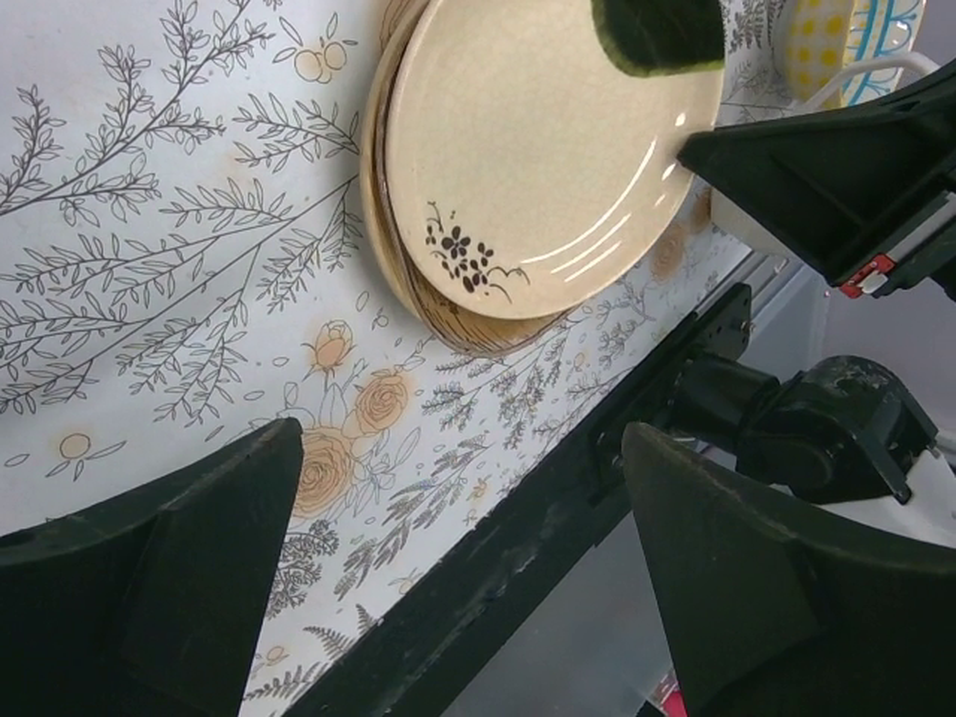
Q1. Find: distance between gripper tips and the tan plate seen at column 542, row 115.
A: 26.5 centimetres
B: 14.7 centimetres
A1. B: 14.7 centimetres

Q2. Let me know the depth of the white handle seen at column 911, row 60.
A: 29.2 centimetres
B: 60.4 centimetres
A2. A: 29.2 centimetres

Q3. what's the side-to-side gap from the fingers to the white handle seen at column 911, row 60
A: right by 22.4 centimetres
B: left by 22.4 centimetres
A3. A: right by 22.4 centimetres

